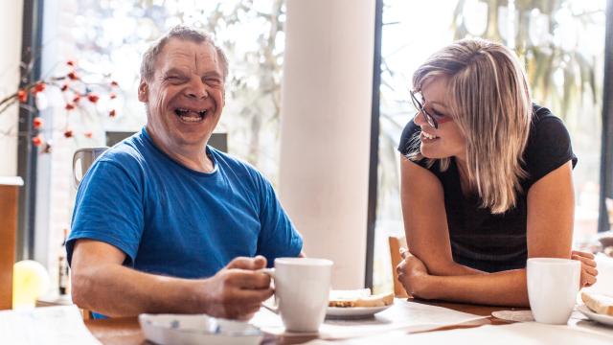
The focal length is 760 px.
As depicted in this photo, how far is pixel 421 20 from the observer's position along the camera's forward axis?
3.33 m

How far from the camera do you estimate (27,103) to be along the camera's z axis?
430 cm

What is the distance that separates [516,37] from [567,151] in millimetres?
1733

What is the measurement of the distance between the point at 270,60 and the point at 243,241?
2164 millimetres

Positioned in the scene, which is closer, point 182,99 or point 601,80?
point 182,99

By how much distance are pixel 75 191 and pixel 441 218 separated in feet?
4.66

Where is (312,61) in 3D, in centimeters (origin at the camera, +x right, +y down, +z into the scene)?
(2, -43, 293)

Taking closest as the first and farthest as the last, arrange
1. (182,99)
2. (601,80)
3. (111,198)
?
(111,198)
(182,99)
(601,80)

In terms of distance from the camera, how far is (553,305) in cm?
122

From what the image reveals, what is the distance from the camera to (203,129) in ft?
5.29

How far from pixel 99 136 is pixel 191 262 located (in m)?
2.87

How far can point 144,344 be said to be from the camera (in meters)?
0.96

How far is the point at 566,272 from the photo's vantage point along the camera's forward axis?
123 centimetres

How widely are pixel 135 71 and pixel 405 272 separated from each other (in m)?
2.89

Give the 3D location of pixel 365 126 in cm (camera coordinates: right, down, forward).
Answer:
(24, -18, 303)

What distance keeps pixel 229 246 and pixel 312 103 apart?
4.76ft

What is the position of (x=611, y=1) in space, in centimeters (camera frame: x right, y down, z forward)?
(126, -71, 313)

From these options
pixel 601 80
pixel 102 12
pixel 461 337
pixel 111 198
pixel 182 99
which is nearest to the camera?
pixel 461 337

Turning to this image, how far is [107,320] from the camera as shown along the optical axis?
1.10 metres

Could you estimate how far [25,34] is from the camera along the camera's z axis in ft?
14.0

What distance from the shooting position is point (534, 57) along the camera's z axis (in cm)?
318

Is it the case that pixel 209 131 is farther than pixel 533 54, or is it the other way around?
pixel 533 54

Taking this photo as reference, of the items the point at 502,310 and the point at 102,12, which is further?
the point at 102,12
